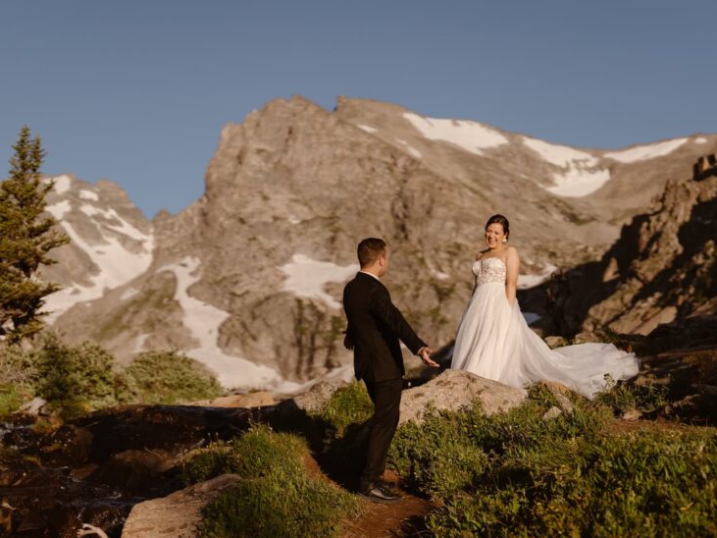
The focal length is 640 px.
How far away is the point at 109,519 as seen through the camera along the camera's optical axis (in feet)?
39.0

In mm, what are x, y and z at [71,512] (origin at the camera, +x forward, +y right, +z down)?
(12029, -5476, 4647)

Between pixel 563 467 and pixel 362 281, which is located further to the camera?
pixel 362 281

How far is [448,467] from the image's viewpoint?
8.67 metres

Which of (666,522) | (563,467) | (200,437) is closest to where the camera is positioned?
(666,522)

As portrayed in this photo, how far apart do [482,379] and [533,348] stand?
2129 mm

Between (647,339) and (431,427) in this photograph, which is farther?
(647,339)

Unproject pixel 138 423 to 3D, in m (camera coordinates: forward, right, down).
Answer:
(19.09, -6.63, 4.67)

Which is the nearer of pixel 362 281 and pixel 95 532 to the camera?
pixel 362 281

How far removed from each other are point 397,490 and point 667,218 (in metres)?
70.5

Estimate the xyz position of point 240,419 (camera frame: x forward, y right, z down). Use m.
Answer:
(19.10, -3.55, 4.54)

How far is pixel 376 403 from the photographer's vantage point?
890cm

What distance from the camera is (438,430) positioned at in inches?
391

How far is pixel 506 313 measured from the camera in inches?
501

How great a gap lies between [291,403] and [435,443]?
18.9 feet

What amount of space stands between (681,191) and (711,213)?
6000mm

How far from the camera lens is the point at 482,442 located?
9516 millimetres

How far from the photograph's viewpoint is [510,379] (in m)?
12.6

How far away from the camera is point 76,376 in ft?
81.6

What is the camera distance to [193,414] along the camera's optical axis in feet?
67.7

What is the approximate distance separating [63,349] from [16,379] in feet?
9.61

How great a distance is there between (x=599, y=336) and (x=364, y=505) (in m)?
13.1

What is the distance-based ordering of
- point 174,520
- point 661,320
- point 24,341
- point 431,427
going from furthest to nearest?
1. point 661,320
2. point 24,341
3. point 431,427
4. point 174,520
